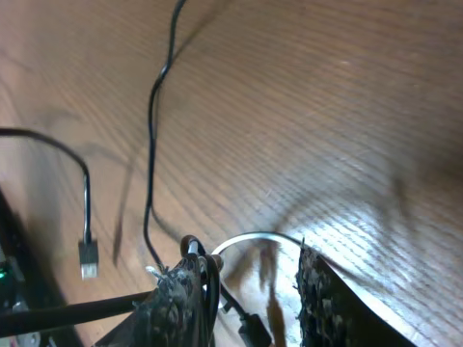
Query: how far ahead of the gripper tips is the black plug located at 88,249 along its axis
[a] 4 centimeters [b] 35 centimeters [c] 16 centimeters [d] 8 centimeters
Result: c
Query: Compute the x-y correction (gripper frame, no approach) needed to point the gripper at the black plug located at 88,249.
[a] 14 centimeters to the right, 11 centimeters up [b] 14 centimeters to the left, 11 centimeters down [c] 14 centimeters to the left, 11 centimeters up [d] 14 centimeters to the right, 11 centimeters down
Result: b
